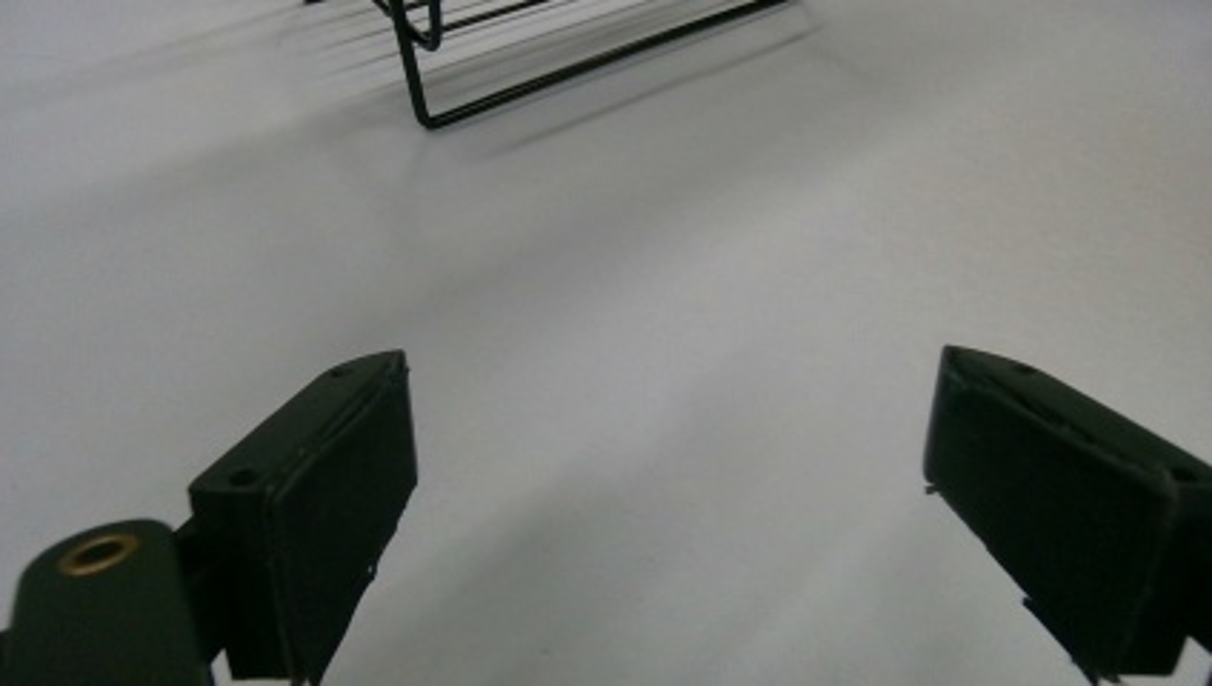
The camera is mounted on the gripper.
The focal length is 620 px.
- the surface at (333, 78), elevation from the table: 0 mm
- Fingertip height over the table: 39 mm
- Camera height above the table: 135 mm
